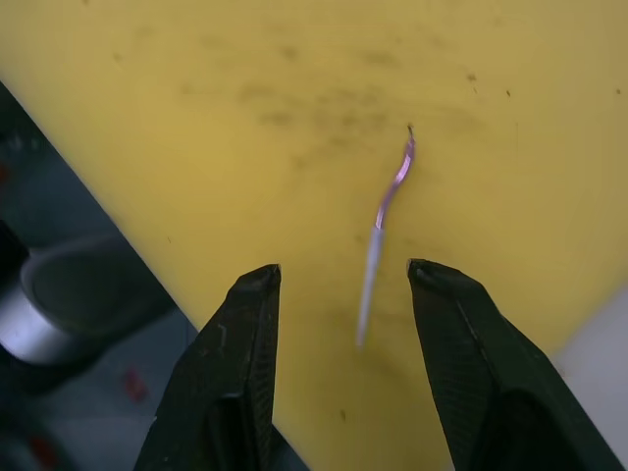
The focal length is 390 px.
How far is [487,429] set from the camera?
0.063 m

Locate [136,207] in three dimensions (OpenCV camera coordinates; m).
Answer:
(-0.072, -0.011, 0.153)

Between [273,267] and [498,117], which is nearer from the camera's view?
[273,267]

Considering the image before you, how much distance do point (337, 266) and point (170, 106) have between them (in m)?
0.095

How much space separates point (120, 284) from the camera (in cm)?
30.1

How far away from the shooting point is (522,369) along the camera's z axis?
6.1 cm

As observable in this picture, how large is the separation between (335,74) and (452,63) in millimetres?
49

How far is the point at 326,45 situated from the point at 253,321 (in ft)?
0.427

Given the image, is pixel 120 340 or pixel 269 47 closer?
pixel 269 47

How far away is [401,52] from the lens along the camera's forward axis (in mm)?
159

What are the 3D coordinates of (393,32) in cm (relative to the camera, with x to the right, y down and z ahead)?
(3.3, -8.5, 16.0)

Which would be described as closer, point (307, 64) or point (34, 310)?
point (307, 64)

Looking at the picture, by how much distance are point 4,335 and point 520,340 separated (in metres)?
0.330

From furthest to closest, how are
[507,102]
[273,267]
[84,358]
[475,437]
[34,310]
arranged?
[84,358]
[34,310]
[507,102]
[273,267]
[475,437]

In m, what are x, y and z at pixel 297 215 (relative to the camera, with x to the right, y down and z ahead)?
(-0.007, -0.007, 0.151)

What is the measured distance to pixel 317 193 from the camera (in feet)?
0.498

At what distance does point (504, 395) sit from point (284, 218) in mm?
106

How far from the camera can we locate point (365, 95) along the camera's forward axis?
15.7cm

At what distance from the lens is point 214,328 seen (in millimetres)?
71

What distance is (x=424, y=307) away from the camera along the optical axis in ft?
0.295

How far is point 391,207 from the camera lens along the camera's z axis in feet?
0.492

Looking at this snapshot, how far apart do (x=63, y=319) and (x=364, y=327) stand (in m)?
0.247

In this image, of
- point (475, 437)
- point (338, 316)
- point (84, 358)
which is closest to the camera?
point (475, 437)
